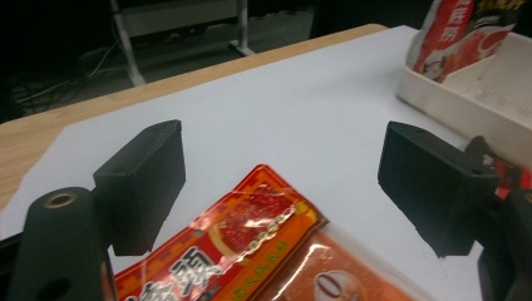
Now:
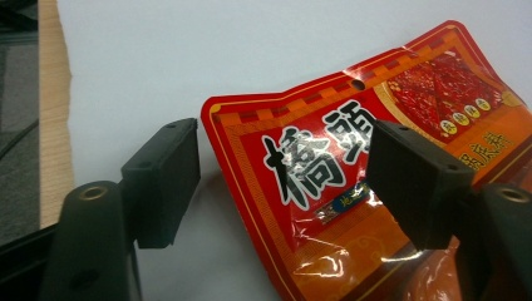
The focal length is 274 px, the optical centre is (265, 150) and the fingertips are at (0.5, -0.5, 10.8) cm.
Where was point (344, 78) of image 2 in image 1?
[188, 231]
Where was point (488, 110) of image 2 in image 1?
[284, 222]
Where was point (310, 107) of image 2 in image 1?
[162, 263]
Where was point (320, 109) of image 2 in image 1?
[169, 262]
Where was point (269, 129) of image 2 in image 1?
[132, 290]
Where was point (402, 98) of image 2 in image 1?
[226, 233]
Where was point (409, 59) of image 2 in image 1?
[235, 200]
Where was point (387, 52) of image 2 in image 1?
[220, 198]
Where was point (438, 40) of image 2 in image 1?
[254, 179]
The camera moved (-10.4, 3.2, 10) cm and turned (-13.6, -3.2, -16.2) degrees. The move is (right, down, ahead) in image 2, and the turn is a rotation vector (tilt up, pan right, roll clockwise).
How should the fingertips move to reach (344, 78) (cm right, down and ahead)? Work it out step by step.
In image 1: (188, 231)
Lens distortion: small
Without the rotation = (188, 231) rotated by (13.6, 3.2, 16.2) degrees = (197, 143)
Parallax in x = 197 - 344 = -147 px
Pixels from centre = 197 - 265 = -68 px
Depth = (focal length * move right - pixels from centre * move ahead) / parallax = (274 * (-10.4) - (-68) * 10) / (-147) = (-2849.6 - (-680)) / (-147) = -2169.6 / (-147) = 14.8 cm
Right of the camera = (x - centre x) * depth / focal length = (344 - 265) * 14.8 / 274 = 4.3 cm
Down from the camera = (y - centre y) * depth / focal length = (78 - 150) * 14.8 / 274 = -3.9 cm
Offset = (right, down, depth) - fingertips = (4.3, -3.9, 14.8) - (0.5, -0.5, 10.8) = (3.8, -3.4, 4.0) cm
Between the fingers? no
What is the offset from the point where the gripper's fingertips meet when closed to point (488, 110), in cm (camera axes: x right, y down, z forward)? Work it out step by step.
In image 1: (284, 222)
Lens distortion: small
Without the rotation = (284, 222) rotated by (13.6, 3.2, 16.2) degrees = (287, 161)
Parallax in x = 287 - 488 = -201 px
Pixels from centre = 287 - 265 = 22 px
Depth = (focal length * move right - pixels from centre * move ahead) / parallax = (274 * (-10.4) - 22 * 10) / (-201) = (-2849.6 - 220) / (-201) = -3069.6 / (-201) = 15.3 cm
Right of the camera ~ 12.6 cm
Down from the camera ~ -2.3 cm
Offset = (right, down, depth) - fingertips = (12.6, -2.3, 15.3) - (0.5, -0.5, 10.8) = (12.1, -1.8, 4.5) cm
Between the fingers? no
